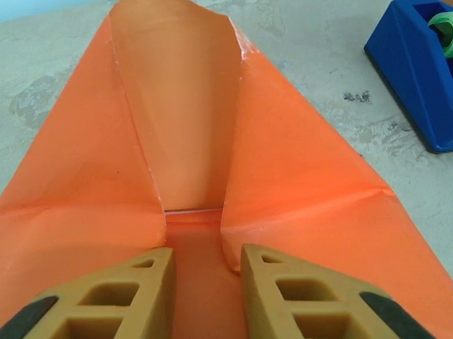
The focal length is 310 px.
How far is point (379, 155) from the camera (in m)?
0.293
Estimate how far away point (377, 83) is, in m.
0.343
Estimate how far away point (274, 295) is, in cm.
6.3
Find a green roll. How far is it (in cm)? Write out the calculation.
Location: (447, 24)
Edge pixels: (445, 12), (445, 55)
Apparent size = 55 - 12 = 43 px
Actual size ≈ 4.0 cm
Distance from the camera = focal length * actual size / apparent size = 310 * 4.0 / 43 = 28.8 cm
